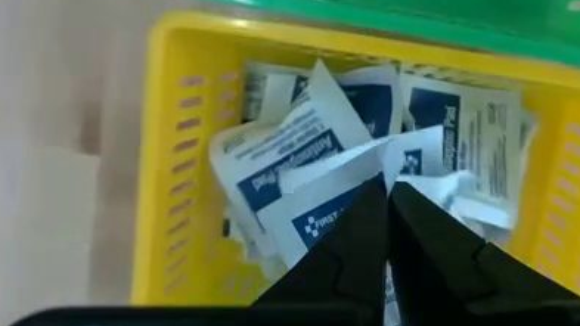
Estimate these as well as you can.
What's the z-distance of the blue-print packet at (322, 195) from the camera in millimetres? Approx. 151 mm.
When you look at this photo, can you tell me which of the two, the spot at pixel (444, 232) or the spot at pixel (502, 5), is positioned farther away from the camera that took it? The spot at pixel (502, 5).
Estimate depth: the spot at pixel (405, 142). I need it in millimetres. Approx. 152 mm.
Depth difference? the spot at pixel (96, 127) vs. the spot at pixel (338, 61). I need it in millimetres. Approx. 44 mm.
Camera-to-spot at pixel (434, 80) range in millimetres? Approx. 161 mm.
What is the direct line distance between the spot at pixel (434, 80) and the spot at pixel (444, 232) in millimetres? Approx. 94 mm.
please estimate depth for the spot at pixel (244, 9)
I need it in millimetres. Approx. 181 mm.
